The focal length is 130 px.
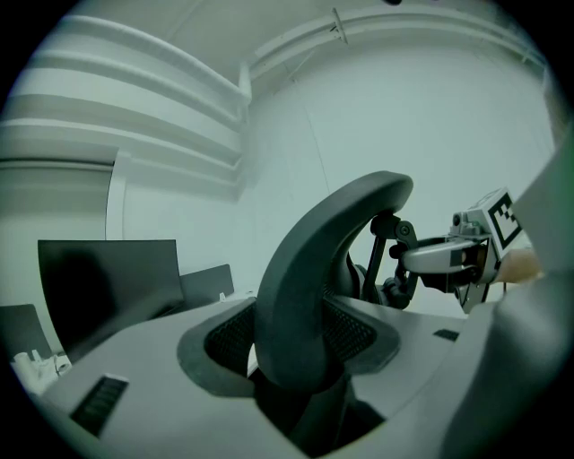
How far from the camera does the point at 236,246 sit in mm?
1151

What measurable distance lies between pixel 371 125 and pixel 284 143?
712 millimetres

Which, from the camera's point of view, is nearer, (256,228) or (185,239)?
(185,239)

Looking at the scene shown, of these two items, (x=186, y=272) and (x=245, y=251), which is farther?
(x=245, y=251)

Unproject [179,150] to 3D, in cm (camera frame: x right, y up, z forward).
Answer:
(-79.8, 58.5, 76.0)

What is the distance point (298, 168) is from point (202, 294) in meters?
1.133

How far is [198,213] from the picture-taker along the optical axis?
0.884 metres

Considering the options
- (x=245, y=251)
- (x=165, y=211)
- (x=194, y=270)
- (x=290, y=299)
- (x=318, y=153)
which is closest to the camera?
(x=290, y=299)

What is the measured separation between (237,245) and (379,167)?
1.266 metres

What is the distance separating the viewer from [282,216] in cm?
109.0

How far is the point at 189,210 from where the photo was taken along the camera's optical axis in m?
0.824

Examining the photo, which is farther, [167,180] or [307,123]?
[307,123]

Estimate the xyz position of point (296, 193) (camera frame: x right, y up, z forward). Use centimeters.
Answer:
(6.8, 27.9, 103.2)

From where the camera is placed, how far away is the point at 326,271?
93 millimetres

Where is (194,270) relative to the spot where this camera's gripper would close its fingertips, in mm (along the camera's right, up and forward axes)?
(-640, -228, 679)

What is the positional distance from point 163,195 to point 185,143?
45.8 centimetres

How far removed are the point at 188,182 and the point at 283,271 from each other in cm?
109.5

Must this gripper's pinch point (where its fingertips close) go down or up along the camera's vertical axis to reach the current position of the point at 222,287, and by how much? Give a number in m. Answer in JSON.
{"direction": "down", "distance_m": 0.368}

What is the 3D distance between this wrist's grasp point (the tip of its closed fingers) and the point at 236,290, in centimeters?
108.1

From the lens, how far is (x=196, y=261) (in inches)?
32.28

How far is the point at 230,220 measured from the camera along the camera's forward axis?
3.715ft

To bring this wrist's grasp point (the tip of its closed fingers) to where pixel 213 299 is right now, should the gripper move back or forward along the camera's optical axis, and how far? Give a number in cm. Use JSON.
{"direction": "forward", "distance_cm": 67.7}

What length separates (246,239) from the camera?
3.918 feet

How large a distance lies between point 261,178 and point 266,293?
1219 millimetres

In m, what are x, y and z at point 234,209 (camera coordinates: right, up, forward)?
(-0.490, 0.181, 1.193)

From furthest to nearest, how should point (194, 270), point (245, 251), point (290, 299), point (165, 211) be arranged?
point (245, 251)
point (194, 270)
point (165, 211)
point (290, 299)

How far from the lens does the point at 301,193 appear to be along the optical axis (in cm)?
101.2
